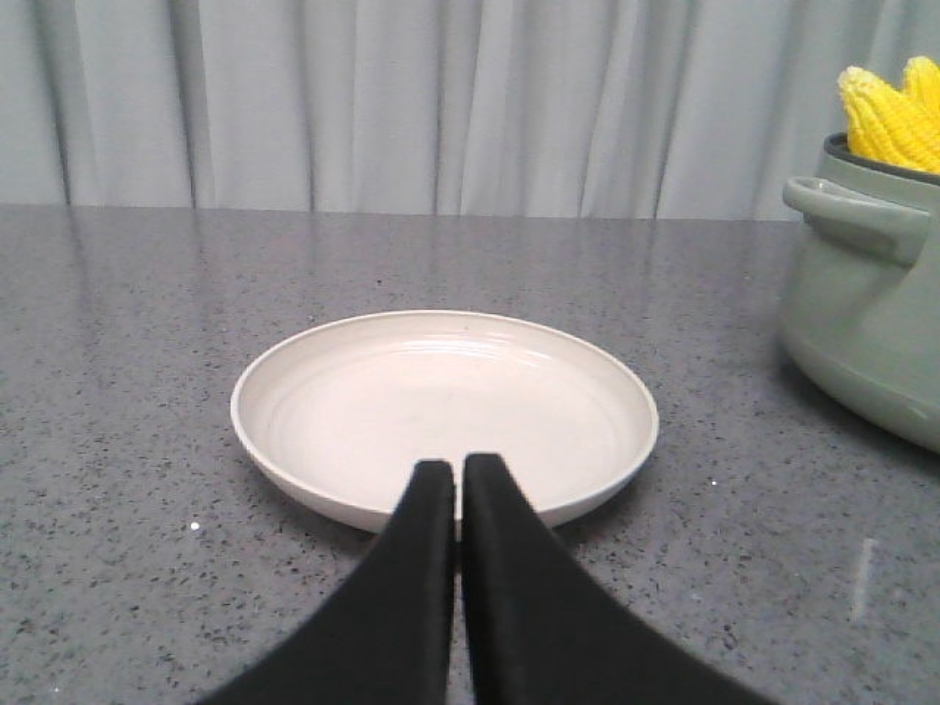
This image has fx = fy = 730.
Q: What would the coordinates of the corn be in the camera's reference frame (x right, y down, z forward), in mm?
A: (223, -99, 374)
